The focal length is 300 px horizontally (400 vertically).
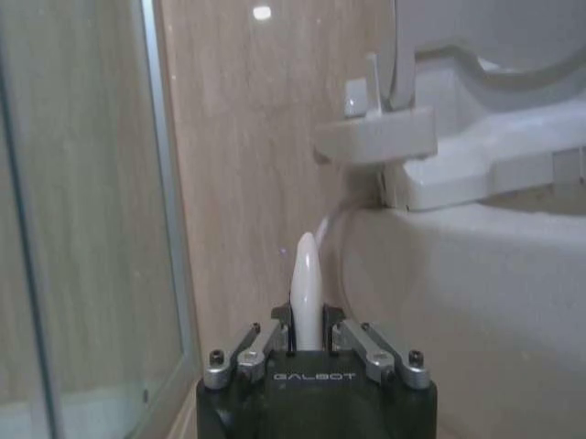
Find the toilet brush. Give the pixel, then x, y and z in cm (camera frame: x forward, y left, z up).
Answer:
(305, 287), at (18.7, -0.6, -2.9)

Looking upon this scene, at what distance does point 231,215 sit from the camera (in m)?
0.69

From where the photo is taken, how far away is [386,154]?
21.3 centimetres

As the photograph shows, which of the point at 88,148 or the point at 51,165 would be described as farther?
the point at 88,148

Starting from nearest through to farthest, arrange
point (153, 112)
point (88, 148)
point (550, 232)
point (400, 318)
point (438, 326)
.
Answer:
point (550, 232) → point (438, 326) → point (400, 318) → point (88, 148) → point (153, 112)

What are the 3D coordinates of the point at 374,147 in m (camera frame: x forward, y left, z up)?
(0.213, -0.056, 0.042)

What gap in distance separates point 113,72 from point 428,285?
59.9cm

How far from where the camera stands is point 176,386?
0.65 meters

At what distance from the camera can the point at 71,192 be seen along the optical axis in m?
0.41

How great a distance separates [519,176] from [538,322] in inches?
8.19

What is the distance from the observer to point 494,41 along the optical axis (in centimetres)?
35.4

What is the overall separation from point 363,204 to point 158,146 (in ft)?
1.52

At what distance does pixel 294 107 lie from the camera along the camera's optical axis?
2.261 feet

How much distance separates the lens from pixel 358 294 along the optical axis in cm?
48.5

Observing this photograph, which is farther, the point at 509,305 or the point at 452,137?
the point at 452,137

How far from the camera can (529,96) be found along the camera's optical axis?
38.4 centimetres

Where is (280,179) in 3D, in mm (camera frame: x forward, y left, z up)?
(691, 37, 80)

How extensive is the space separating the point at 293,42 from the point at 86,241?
519 mm
